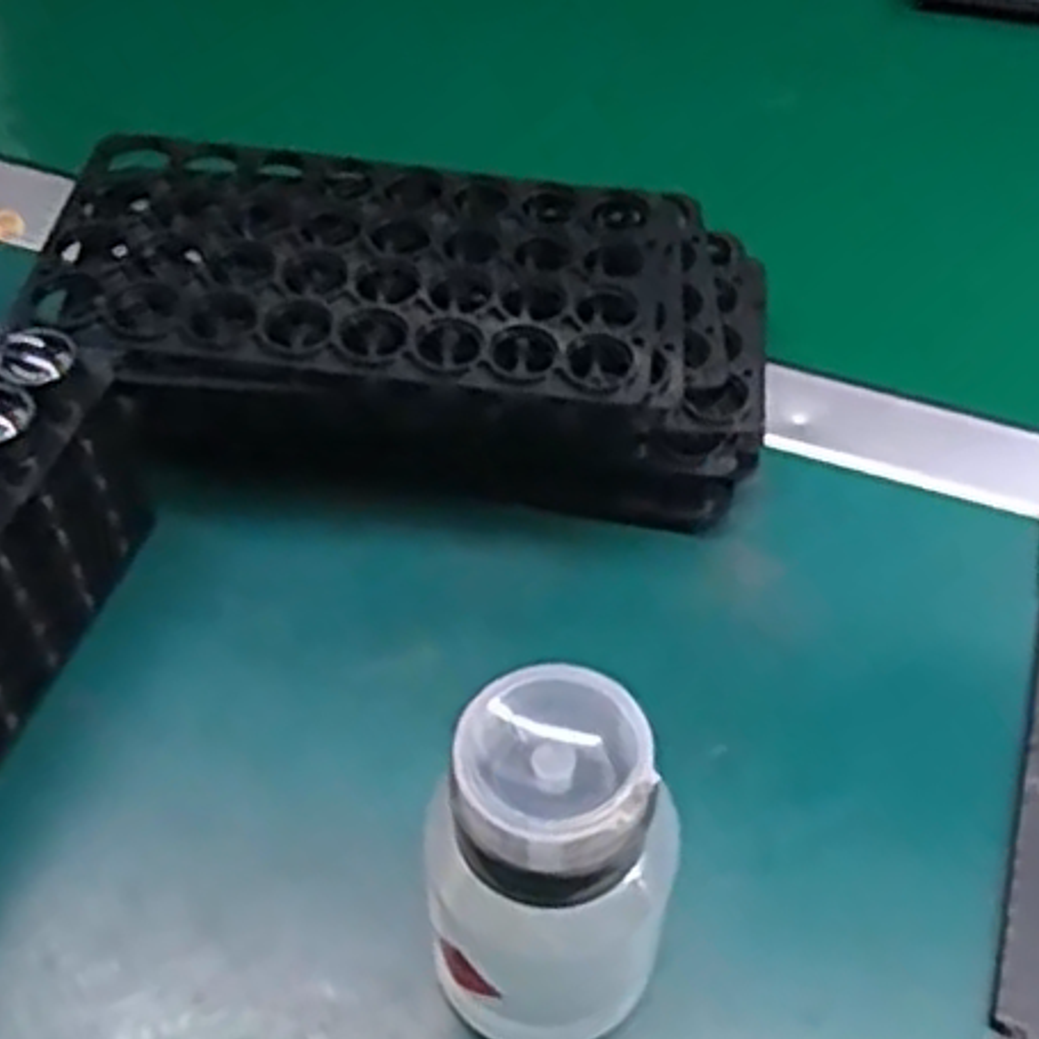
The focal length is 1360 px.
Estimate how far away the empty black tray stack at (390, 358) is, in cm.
47.4
